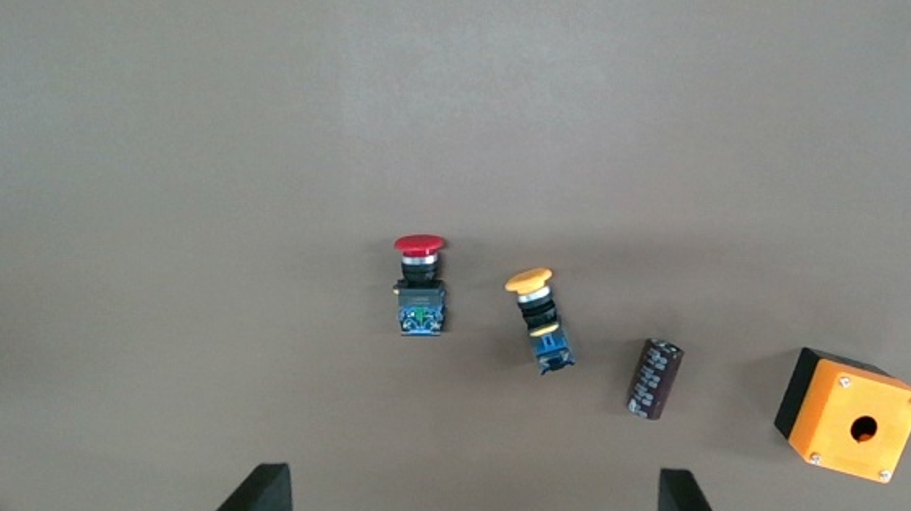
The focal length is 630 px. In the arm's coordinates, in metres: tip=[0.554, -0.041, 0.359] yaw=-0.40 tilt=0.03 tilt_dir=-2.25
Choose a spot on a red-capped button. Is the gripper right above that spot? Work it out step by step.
Red-capped button: pixel (411, 244)
Where the gripper would land: (508, 264)
Error right in the picture ≈ -0.075 m
Error up in the picture ≈ 0.020 m
Picture right, in the arm's axes = (cos(yaw), sin(yaw)) = (cos(-0.40), sin(-0.40)) = (0.921, -0.389)
Picture up, in the arm's axes = (-sin(yaw), cos(yaw)) = (0.389, 0.921)
Move = error right × picture right + error up × picture up = -0.075 × (0.921, -0.389) + 0.020 × (0.389, 0.921) = (-0.061, 0.048) m
Target = tip + move = (0.554, -0.041) + (-0.061, 0.048) = (0.493, 0.007) m
Length of the move = √((-0.061)² + 0.048²) = 0.078 m
Lined up (within 0.02 m)? 0.078 ≥ 0.02, so no
